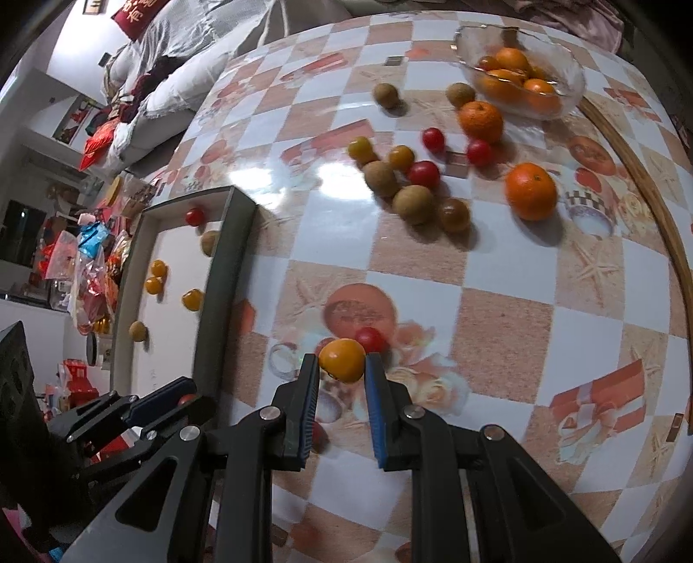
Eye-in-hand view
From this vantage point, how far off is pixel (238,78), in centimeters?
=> About 33.3 cm.
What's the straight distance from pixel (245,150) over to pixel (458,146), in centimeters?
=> About 23.2 cm.
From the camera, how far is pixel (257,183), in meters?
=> About 0.243 m.
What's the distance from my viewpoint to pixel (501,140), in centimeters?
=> About 15.7 cm.
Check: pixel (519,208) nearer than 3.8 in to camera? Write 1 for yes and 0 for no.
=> 0
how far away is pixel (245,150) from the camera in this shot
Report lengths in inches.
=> About 10.4 in.
